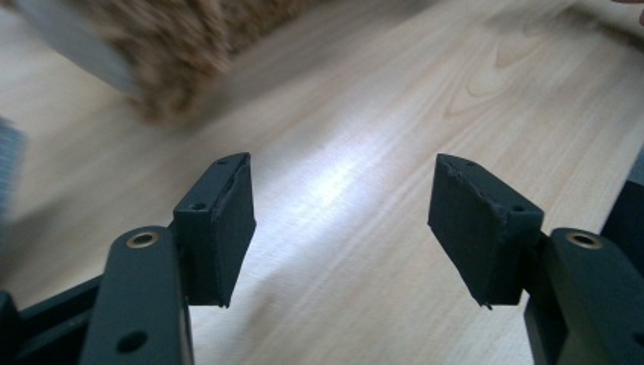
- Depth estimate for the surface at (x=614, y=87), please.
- ~236 millimeters.
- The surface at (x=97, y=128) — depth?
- ~172 millimeters.
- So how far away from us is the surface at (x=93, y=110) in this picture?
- ~178 millimeters.
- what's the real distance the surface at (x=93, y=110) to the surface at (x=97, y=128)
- ~14 millimeters.
